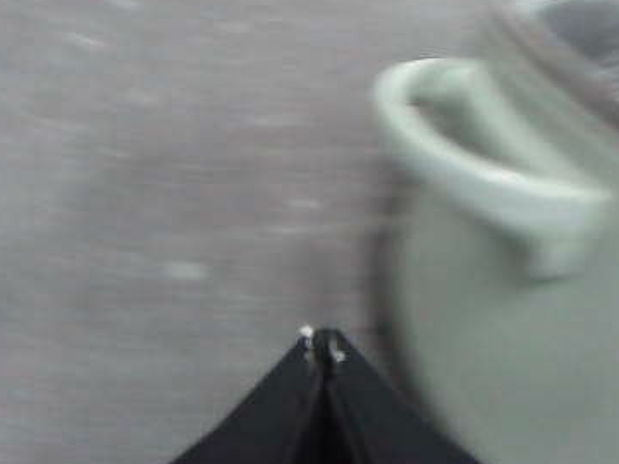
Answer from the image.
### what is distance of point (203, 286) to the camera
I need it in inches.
12.7 in.

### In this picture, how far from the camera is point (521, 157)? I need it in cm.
19.4 cm.

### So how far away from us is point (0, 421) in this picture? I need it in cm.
25.7 cm.

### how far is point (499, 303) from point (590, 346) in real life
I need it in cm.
3.0 cm.

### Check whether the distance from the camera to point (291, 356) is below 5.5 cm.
No.

